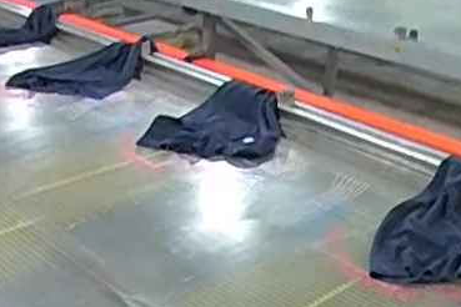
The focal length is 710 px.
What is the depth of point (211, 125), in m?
1.438
